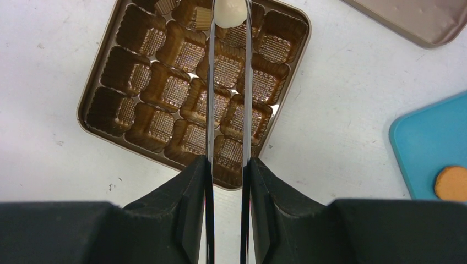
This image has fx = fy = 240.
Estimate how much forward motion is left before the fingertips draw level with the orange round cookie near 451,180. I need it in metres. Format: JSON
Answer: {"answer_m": 0.045}
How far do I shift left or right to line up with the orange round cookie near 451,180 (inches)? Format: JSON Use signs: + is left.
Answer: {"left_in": -9.8}
